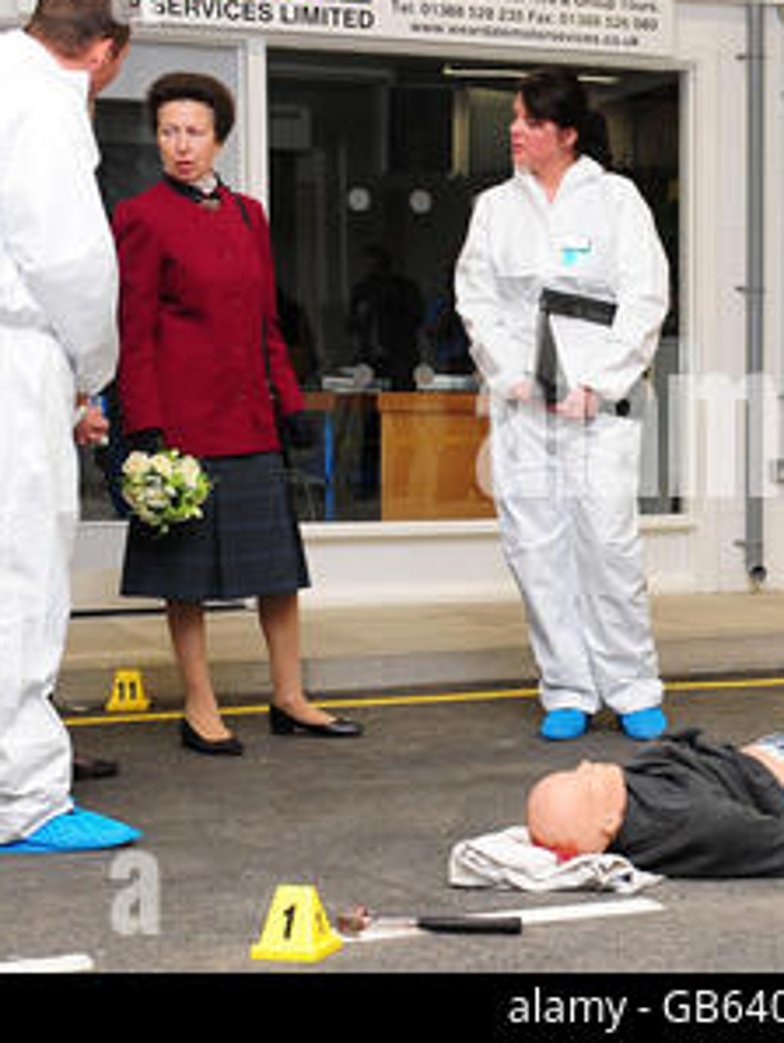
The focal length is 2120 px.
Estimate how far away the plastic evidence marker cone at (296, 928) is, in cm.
439.1
